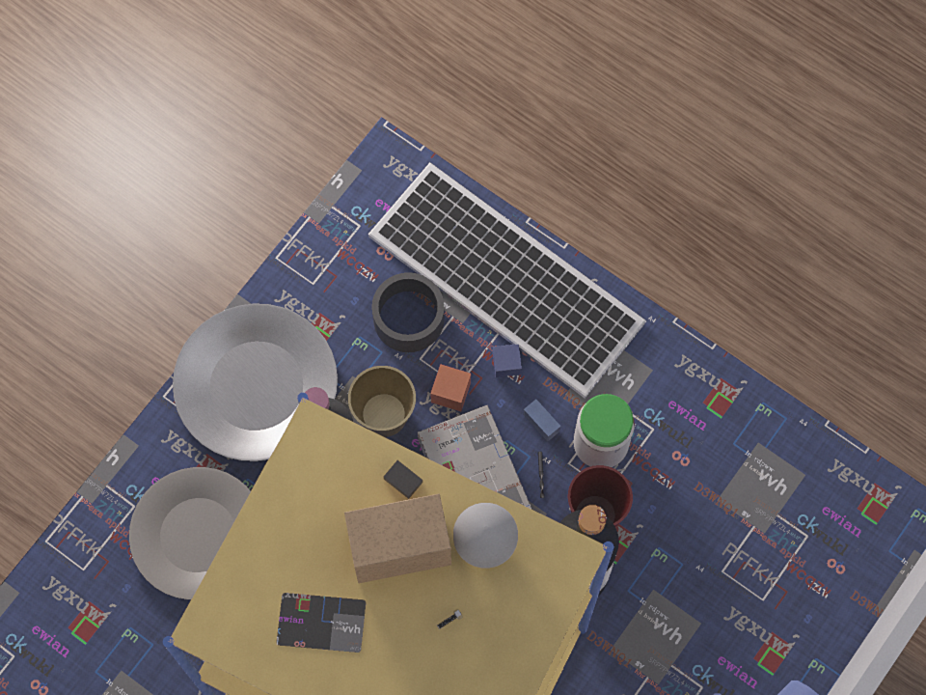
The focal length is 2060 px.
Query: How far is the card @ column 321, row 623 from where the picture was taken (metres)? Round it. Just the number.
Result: 2.1
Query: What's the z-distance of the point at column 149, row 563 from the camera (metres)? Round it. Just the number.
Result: 2.6
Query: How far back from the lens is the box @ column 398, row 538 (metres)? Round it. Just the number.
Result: 2.0
